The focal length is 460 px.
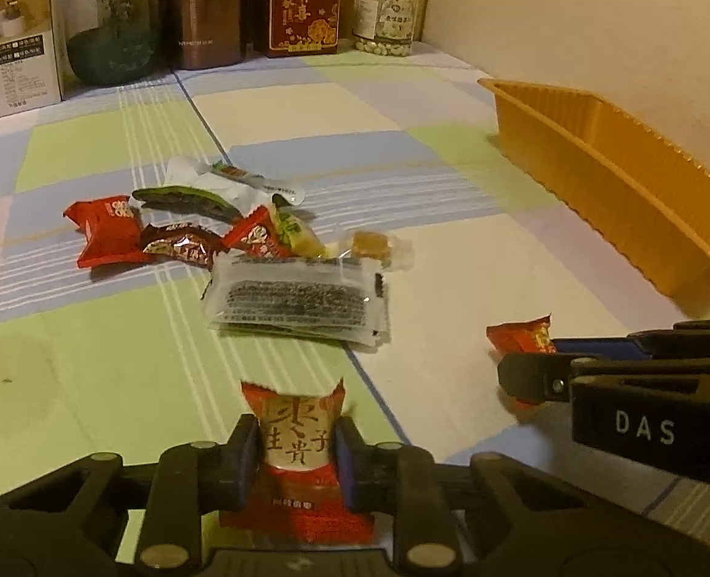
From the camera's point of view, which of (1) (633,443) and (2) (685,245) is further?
(2) (685,245)

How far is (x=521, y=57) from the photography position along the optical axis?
59.5 centimetres

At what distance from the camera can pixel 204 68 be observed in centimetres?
51.9

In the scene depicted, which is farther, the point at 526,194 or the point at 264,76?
the point at 264,76

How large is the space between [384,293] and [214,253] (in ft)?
0.312

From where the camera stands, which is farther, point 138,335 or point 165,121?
point 165,121

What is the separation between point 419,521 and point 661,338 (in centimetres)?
13.9

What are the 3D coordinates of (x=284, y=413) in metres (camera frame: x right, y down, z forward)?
(-0.023, 0.041, 0.147)

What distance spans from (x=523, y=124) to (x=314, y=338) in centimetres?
27.7

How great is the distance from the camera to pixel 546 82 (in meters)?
0.572

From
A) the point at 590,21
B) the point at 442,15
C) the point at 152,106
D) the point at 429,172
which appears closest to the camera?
the point at 429,172

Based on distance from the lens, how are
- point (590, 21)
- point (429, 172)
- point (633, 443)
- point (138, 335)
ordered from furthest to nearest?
point (590, 21)
point (429, 172)
point (138, 335)
point (633, 443)

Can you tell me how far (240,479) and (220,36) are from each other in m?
0.567

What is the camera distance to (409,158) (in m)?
0.382

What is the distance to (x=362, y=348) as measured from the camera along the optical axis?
222 millimetres

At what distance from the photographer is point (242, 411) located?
0.185m

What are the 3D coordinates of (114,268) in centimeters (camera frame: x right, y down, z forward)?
(-13.7, -1.3, 23.7)

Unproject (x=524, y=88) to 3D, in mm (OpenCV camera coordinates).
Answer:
(173, -198, 405)

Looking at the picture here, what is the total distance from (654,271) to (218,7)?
1.807 ft

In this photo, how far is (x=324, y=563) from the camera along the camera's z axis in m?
0.058

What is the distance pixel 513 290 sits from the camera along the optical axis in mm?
270

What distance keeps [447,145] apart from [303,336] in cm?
27.3

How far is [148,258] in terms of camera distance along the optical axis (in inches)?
9.56
